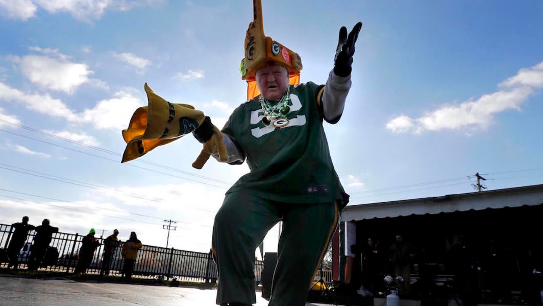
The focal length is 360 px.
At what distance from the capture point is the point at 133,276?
16743 millimetres

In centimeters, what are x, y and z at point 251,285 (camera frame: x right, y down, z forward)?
(-8, 55, 151)

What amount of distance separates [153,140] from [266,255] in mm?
4532

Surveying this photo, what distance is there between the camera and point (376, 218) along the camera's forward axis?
10338 mm

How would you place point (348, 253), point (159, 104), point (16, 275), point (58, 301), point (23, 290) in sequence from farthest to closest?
point (348, 253)
point (16, 275)
point (23, 290)
point (58, 301)
point (159, 104)

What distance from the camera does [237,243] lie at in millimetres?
1530

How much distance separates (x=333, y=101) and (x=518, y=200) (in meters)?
7.23

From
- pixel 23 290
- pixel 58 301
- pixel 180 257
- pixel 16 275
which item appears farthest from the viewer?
pixel 180 257

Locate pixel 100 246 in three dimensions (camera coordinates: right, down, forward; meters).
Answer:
(-6.04, 3.29, 12.74)

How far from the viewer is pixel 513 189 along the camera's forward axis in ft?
23.6

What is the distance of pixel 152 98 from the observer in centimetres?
158

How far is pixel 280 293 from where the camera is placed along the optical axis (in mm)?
1581

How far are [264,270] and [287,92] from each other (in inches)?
157

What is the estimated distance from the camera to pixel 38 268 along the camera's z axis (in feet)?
34.8

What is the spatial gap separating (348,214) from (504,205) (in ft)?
12.5

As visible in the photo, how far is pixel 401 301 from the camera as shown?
28.9 feet

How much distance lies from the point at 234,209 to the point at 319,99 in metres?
0.73

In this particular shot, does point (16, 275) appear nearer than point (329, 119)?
No

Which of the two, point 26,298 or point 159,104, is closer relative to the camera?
point 159,104

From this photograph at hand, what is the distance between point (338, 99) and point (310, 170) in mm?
373

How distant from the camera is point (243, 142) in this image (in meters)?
1.94

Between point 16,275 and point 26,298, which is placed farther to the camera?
point 16,275

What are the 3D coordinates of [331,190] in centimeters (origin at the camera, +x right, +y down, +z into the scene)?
(29, 18, 174)
